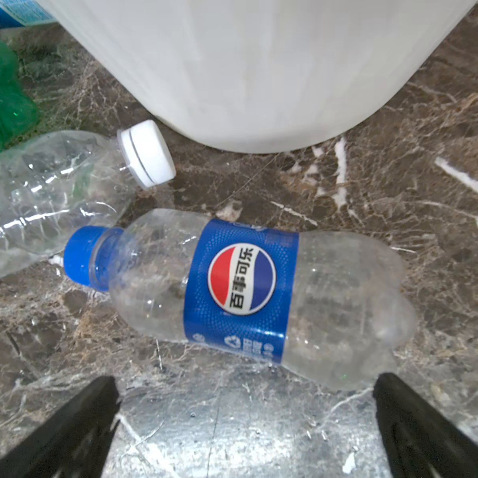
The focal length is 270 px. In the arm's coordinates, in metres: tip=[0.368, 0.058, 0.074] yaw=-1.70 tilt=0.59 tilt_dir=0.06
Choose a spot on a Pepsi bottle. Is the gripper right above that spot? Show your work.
Pepsi bottle: at (248, 290)
Going straight down, the gripper lands at: (256, 340)
Error right in the picture ≈ 0.002 m
Error up in the picture ≈ 0.033 m
Picture right, in the arm's axes = (cos(yaw), sin(yaw)) = (cos(-1.70), sin(-1.70)) = (-0.129, -0.992)
Picture up, in the arm's axes = (-sin(yaw), cos(yaw)) = (0.992, -0.129)
Move = error right · picture right + error up · picture up = 0.002 · (-0.129, -0.992) + 0.033 · (0.992, -0.129) = (0.032, -0.006) m
New position = tip + move = (0.368, 0.058) + (0.032, -0.006) = (0.400, 0.052) m
Distance to move = √(0.032² + (-0.006)²) = 0.033 m
Lined up (within 0.02 m)? 0.033 ≥ 0.02, so no
